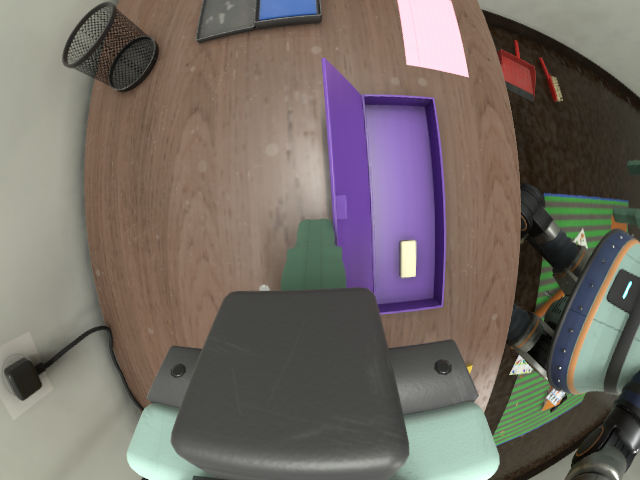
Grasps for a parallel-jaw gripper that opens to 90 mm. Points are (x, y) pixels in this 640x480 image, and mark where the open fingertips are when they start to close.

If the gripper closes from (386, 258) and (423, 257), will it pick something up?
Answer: Yes

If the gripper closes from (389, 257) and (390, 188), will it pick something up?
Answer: No

